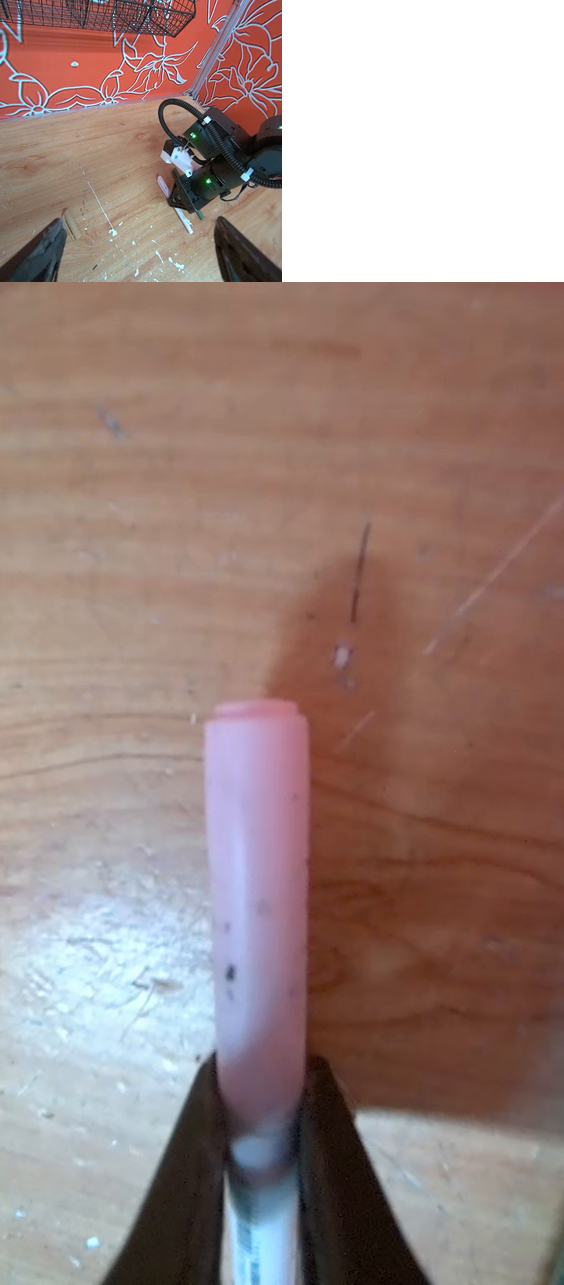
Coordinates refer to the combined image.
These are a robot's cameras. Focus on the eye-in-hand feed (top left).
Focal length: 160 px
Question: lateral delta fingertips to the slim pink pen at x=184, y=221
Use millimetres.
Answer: From here, 114 millimetres to the right.

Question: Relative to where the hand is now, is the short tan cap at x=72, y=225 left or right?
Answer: From what I can see, left.

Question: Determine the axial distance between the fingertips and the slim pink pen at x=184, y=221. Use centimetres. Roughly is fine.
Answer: Around 19 centimetres forward.

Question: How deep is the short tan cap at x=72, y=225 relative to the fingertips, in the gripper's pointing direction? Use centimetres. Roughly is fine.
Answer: 15 centimetres ahead.

